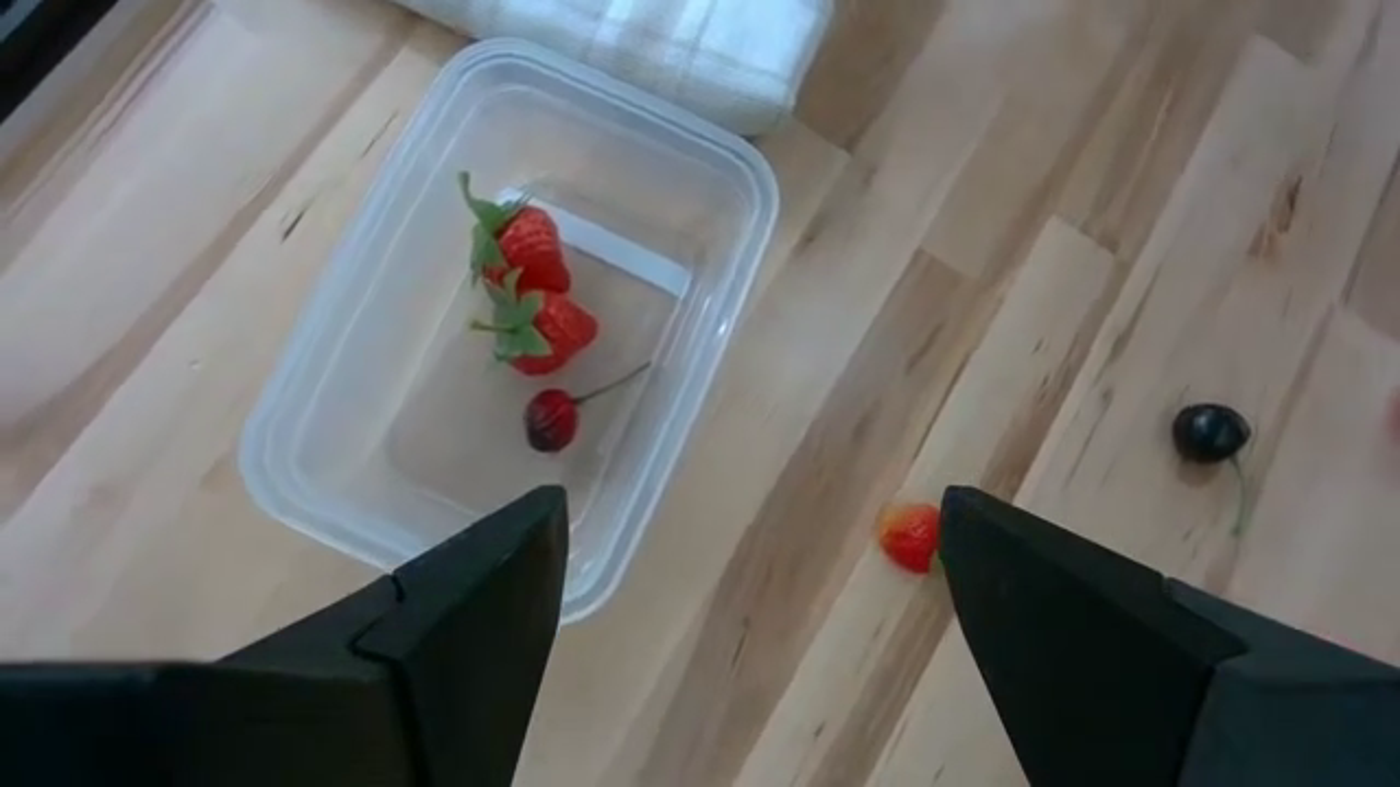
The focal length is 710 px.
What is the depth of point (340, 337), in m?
0.226
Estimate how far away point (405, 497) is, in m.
0.261
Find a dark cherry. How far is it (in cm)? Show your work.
Pixel: (1212, 429)
Opposite edges: (1211, 405), (1211, 462)
Apparent span = 462 − 405 = 57 px
Real span ≈ 2.3 cm
Depth = focal length × real span ÷ apparent span = 710 × 2.3 ÷ 57 = 28.6 cm
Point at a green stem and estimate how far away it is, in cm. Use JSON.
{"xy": [644, 368], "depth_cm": 28.0}
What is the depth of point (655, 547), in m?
0.270
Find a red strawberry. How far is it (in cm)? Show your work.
Pixel: (906, 521)
Opposite edges: (910, 506), (910, 569)
Apparent span = 569 − 506 = 63 px
Real span ≈ 2.5 cm
Depth = focal length × real span ÷ apparent span = 710 × 2.5 ÷ 63 = 28.2 cm
